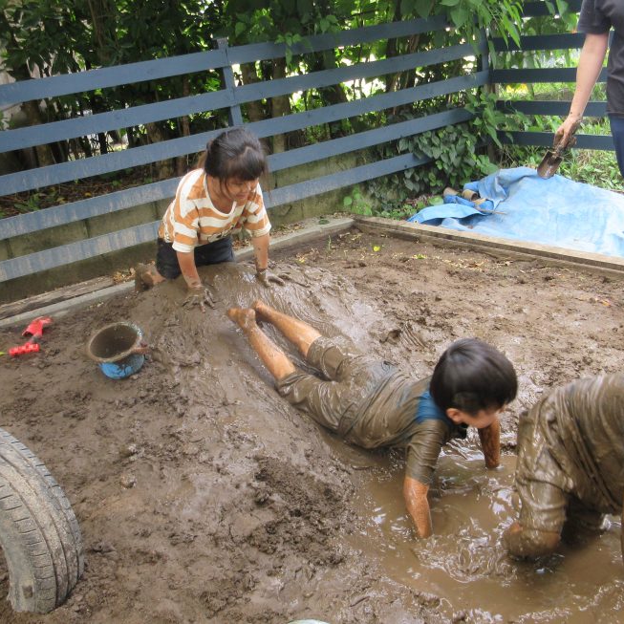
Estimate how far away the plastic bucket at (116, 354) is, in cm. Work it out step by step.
Edges: (87, 349), (147, 349)
Physical size: about 30.7 cm
Size in the image = 147 - 87 = 60 px
Focal length: about 710 px
Distance = focal length * physical size / size in the image = 710 * 30.7 / 60 = 363.3 cm
